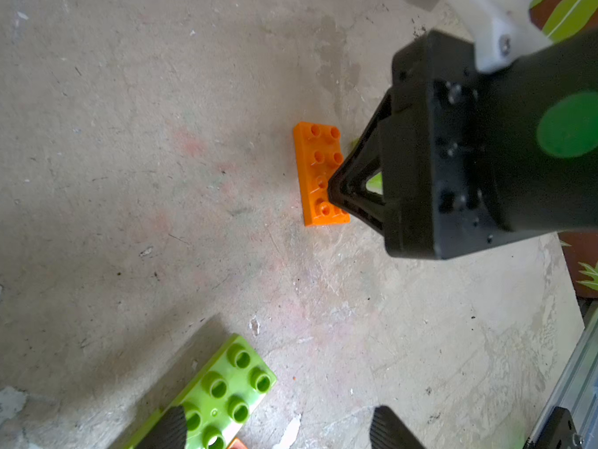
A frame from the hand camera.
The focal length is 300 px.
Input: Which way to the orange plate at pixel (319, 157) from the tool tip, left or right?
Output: Right
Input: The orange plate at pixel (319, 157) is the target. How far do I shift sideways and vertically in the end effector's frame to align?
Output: Right by 25 millimeters, then up by 54 millimeters
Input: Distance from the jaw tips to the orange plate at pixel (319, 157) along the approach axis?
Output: 140 millimeters
